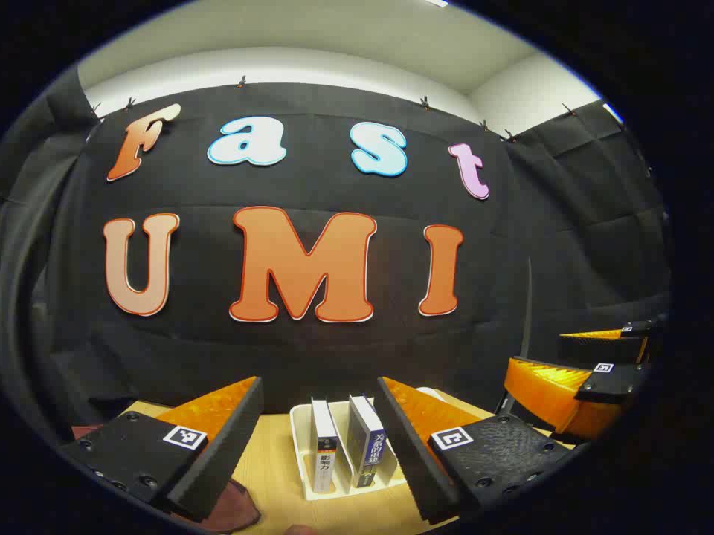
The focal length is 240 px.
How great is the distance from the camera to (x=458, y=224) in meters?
0.773

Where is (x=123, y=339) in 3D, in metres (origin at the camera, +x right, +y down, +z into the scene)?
(-0.704, 0.260, 0.428)

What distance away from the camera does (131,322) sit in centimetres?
44.2

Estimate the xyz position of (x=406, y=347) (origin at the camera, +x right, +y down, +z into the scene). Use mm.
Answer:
(163, 281, 701)

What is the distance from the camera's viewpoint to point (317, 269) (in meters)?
0.590

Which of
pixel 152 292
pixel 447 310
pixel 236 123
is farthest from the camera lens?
pixel 447 310

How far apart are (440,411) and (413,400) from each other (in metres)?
0.020

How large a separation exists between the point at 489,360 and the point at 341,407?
0.716 m

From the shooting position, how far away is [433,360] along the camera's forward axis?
2.461ft

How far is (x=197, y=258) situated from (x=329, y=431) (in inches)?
21.24

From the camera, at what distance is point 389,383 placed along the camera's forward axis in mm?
137

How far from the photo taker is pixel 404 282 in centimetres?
69.0

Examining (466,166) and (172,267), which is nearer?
(172,267)

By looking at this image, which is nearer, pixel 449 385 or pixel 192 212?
pixel 192 212

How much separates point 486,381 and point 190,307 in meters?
1.187

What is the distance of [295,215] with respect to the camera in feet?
1.910

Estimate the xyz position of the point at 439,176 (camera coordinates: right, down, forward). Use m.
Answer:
(0.303, -0.360, 0.753)

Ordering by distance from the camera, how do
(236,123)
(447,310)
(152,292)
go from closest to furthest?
(152,292) < (236,123) < (447,310)

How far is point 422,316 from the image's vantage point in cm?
72.0

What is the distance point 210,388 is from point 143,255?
484mm

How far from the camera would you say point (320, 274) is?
0.591m

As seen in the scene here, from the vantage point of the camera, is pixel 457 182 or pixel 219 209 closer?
pixel 219 209

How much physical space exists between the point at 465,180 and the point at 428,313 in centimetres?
58.5
